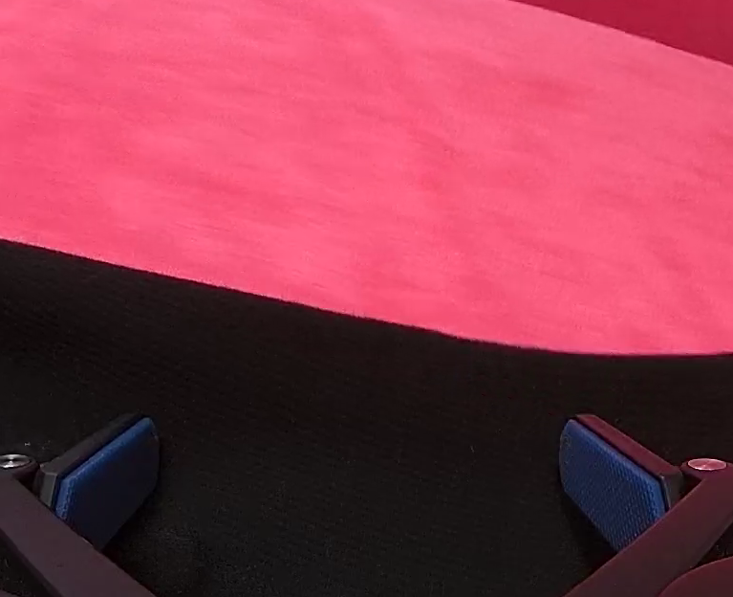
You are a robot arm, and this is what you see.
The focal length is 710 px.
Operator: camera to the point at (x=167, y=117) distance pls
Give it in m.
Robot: about 0.252 meters
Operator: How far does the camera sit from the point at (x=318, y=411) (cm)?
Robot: about 15.3 centimeters
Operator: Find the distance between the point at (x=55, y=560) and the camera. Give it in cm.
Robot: about 7.6 centimeters
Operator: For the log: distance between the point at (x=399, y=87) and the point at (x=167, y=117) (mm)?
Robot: about 101 millimeters
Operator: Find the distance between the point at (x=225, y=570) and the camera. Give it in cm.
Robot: about 13.0 centimeters
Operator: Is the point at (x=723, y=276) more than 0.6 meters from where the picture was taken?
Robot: no
